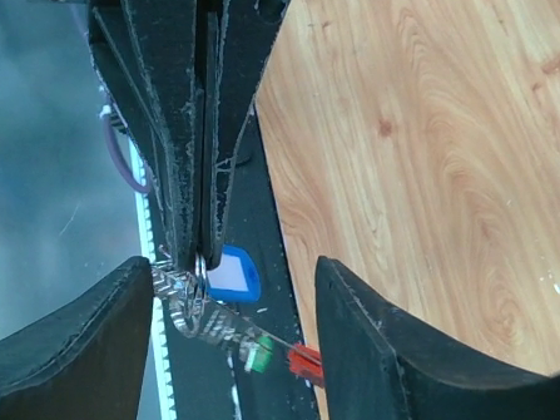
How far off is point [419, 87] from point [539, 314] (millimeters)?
About 227 millimeters.
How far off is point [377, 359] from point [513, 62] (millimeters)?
About 512 millimeters.
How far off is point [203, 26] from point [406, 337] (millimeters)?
About 79 millimeters.
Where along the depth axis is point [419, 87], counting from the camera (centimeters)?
About 52.5 centimeters.
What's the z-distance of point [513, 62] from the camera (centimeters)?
About 52.3 centimeters.
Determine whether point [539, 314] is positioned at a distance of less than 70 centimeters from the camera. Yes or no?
Yes.
